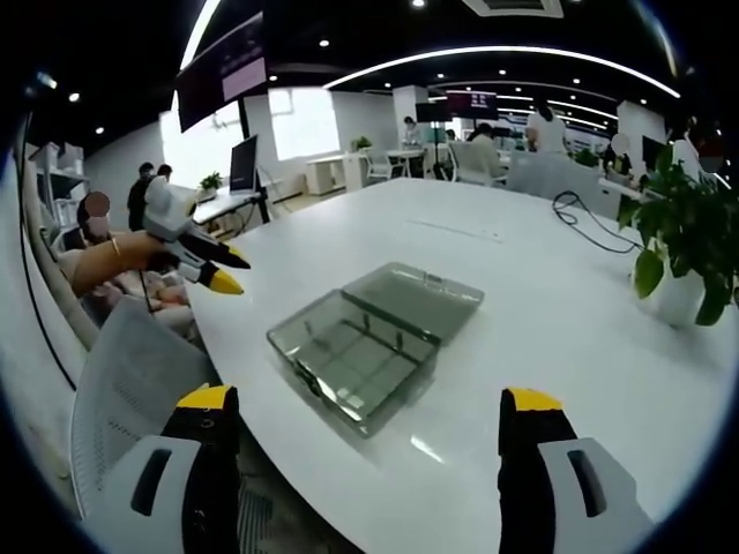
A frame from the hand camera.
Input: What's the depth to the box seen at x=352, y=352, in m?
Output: approximately 0.287 m
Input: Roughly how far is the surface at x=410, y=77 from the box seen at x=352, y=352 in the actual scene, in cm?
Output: approximately 616.5 cm
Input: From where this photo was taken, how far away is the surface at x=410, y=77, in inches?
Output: approximately 160.5 in
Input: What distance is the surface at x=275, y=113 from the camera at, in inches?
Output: approximately 153.6 in
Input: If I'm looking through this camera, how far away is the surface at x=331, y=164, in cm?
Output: approximately 441.2 cm
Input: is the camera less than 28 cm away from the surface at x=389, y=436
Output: yes
